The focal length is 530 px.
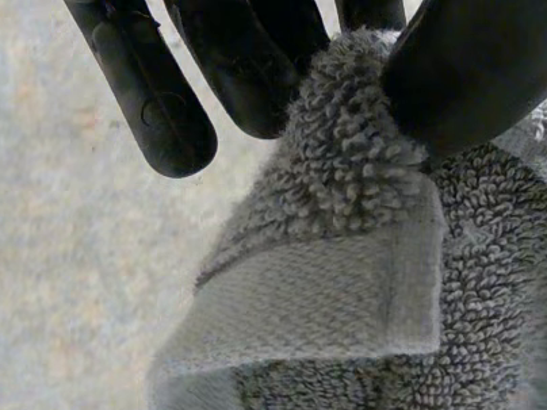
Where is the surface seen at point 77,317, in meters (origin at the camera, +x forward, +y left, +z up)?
(0.617, 0.212, -0.122)

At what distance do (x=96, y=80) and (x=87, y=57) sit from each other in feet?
0.093

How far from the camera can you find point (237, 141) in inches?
26.57

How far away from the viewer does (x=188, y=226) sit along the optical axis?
65.5cm

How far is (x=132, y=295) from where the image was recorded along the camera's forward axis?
24.97 inches

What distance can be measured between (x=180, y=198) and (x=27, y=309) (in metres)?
0.197

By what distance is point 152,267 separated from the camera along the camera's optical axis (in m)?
0.641

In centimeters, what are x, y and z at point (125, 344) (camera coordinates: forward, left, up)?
(63.0, 16.4, -15.5)

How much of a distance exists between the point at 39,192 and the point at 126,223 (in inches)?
3.78

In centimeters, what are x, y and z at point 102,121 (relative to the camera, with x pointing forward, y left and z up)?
(62.8, 19.5, 9.7)

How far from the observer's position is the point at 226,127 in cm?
67.1

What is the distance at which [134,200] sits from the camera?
637mm

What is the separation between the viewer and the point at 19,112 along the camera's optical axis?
0.604 meters

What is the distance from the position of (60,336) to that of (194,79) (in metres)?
0.327

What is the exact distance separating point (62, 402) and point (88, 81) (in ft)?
1.157

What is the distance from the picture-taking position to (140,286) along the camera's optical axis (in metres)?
0.637

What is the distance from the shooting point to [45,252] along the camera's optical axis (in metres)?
0.609

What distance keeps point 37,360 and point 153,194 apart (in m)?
0.212
